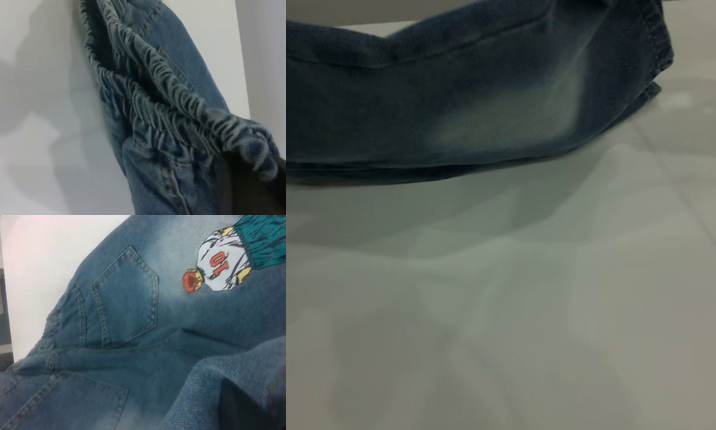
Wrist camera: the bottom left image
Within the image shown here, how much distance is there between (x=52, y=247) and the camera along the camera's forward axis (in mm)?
536

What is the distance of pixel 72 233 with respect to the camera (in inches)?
18.73

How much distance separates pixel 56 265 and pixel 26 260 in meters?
0.144

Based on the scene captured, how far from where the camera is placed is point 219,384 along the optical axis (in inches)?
4.46

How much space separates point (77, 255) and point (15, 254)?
11.43 inches

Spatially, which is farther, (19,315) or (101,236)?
(19,315)

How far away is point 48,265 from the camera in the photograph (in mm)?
559

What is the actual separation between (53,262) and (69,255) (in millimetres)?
69

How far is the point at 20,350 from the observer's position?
771 millimetres

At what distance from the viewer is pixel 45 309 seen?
23.73 inches

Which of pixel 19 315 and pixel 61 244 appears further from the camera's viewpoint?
pixel 19 315

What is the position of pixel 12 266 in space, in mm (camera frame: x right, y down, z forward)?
(-329, -149, 706)

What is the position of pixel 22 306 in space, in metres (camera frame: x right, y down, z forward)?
(-0.301, -0.047, 0.701)

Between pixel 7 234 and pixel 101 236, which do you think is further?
pixel 7 234

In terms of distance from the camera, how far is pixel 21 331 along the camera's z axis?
73.6 cm

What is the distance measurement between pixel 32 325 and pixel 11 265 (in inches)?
6.86

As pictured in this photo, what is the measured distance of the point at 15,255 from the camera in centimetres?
68.3

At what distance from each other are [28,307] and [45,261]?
16.0 centimetres

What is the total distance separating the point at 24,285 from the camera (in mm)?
670

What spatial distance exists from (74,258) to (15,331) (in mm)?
404

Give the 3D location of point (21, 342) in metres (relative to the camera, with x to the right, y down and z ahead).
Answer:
(-0.323, 0.048, 0.746)
